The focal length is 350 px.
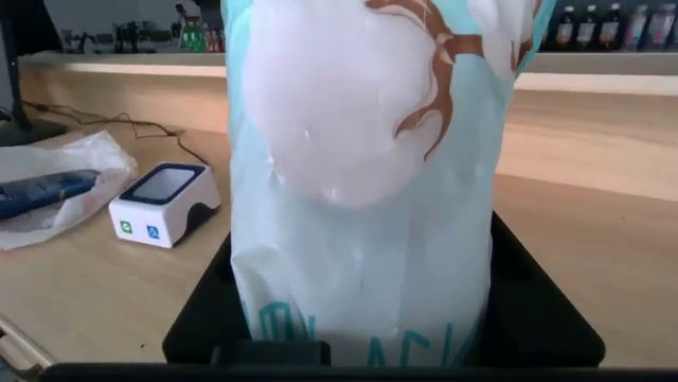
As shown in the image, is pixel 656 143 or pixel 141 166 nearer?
pixel 656 143

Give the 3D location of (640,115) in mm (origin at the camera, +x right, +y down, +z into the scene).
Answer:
(354, -89, 400)

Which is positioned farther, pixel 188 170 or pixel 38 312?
pixel 188 170

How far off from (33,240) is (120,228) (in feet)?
0.39

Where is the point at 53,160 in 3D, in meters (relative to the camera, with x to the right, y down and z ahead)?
(-0.541, -0.057, 0.650)

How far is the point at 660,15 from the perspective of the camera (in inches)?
55.51

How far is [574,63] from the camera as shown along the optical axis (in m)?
0.40

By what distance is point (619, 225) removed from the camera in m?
0.40

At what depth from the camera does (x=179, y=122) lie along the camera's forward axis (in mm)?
873

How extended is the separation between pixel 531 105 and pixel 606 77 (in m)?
0.10

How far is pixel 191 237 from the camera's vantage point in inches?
17.63

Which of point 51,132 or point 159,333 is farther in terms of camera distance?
point 51,132

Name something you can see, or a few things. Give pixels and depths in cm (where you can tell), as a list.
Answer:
- pack (366,170)
- scanner (164,204): 40.8 cm

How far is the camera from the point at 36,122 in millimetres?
1026

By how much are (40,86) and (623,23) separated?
235.0 cm

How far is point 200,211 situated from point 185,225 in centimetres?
2.9

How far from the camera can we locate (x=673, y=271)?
33.9 centimetres

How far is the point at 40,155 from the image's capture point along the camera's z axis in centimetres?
64.9
